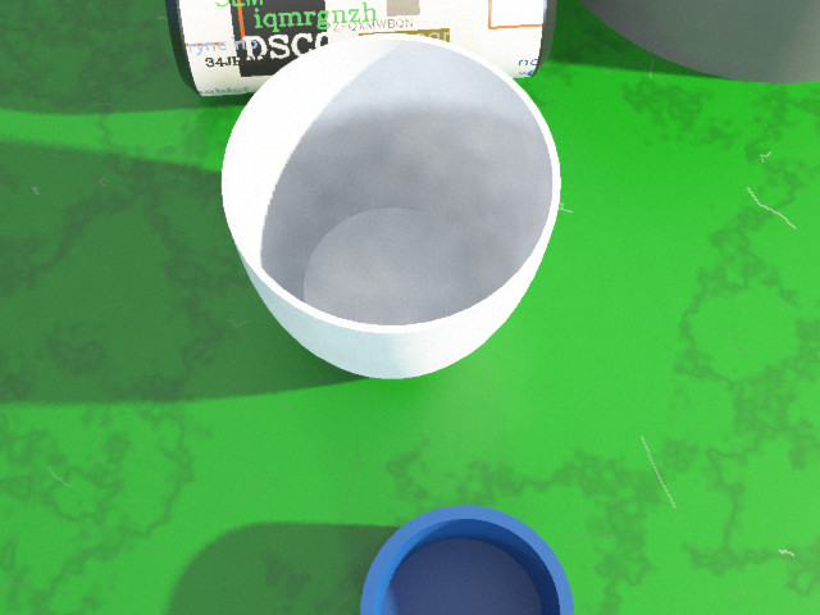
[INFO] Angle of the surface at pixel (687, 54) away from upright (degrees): 6
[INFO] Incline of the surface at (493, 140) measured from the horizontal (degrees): 84
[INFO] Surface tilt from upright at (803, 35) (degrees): 4
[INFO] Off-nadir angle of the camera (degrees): 22
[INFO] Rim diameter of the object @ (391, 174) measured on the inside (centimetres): 8.4
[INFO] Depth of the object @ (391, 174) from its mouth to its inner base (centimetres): 7.5
